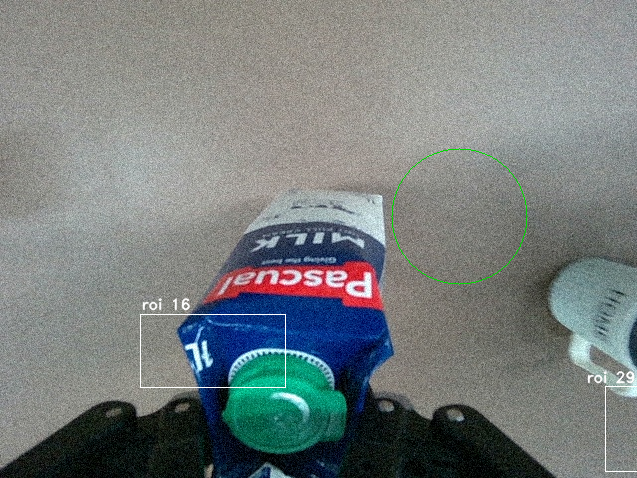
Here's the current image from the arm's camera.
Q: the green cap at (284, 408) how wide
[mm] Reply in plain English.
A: The estimated width of the green cap at (284, 408) is 34 millimeters.
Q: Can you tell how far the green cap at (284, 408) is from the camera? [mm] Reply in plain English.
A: The green cap at (284, 408) is at a depth of 106 millimeters.
